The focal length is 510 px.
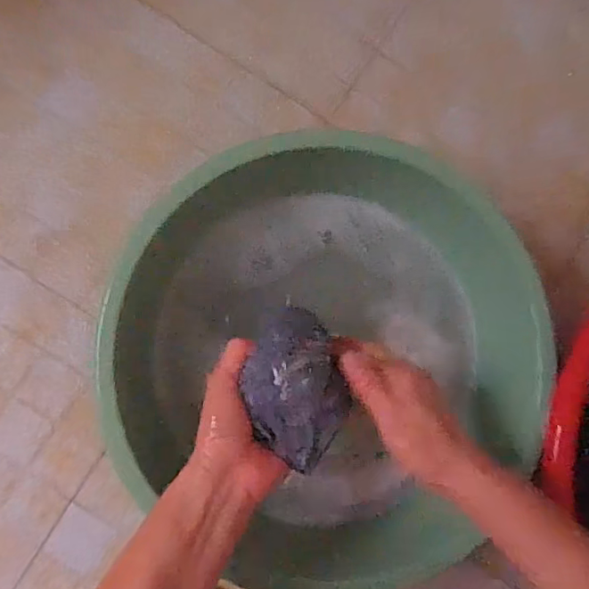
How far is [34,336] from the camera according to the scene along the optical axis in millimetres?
488

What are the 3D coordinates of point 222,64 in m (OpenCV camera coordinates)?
(-0.075, -0.240, 0.533)

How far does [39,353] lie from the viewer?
19.17 inches

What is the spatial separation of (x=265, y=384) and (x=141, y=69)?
37.1 centimetres

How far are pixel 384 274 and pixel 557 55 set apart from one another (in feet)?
1.218

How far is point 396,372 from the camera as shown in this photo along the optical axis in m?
0.362

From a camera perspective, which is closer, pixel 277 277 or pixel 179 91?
pixel 277 277

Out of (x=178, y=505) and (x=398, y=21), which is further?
(x=398, y=21)

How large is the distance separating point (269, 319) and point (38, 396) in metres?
0.231

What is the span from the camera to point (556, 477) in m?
0.379

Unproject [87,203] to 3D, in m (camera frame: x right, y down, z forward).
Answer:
(-0.202, -0.089, 0.500)

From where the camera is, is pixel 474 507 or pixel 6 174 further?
pixel 6 174

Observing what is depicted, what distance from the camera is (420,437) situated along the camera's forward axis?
1.118 feet

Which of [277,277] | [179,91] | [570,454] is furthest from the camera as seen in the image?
[179,91]

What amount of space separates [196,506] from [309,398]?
0.098 meters

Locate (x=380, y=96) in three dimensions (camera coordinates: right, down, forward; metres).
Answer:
(0.092, -0.213, 0.550)

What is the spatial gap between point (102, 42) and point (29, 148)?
132 mm

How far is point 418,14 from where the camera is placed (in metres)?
0.561

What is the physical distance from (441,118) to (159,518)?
0.462 metres

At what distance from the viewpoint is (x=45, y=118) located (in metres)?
0.497

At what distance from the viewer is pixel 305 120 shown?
1.754ft

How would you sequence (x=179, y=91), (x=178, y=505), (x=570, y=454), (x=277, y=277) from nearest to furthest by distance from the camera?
1. (x=178, y=505)
2. (x=570, y=454)
3. (x=277, y=277)
4. (x=179, y=91)

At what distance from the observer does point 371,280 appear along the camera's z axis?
473mm
